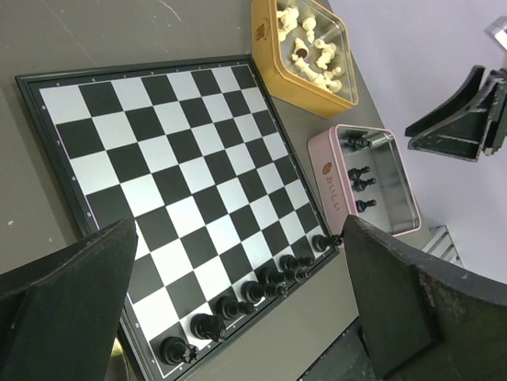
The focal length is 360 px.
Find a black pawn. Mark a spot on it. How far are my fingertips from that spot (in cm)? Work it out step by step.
Where the fingertips would meet: pixel (238, 226), depth: about 14.9 cm
Black pawn: pixel (208, 327), depth: about 33.5 cm
Forward = object depth - fingertip depth = 33.5 - 14.9 = 18.6 cm
Right of the fingertips: about -2.7 cm
Down from the fingertips: about 11.8 cm
Straight-line distance = sqrt(forward^2 + right^2 + down^2) = sqrt(18.6^2 + (-2.7)^2 + 11.8^2) = 22.2 cm
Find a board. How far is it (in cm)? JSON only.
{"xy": [177, 146], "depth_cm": 39.8}
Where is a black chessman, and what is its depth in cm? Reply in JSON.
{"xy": [177, 352], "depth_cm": 31.7}
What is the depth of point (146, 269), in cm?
33.7
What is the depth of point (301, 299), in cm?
47.2
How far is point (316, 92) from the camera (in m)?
0.546
